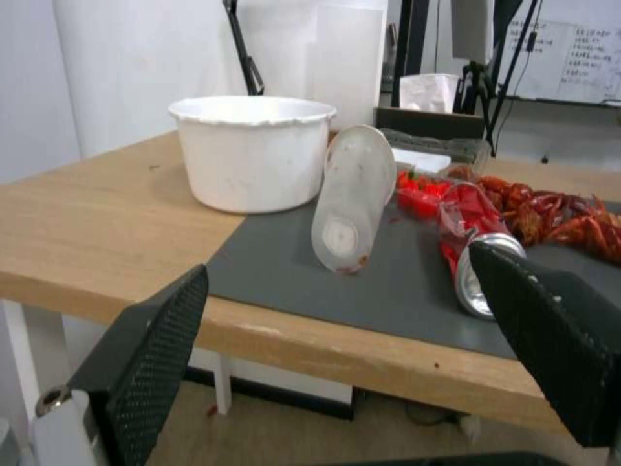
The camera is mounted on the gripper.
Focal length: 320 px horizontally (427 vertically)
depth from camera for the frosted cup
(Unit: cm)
~32.1 cm

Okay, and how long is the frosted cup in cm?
~14.7 cm

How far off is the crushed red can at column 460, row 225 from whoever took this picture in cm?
~29.6 cm

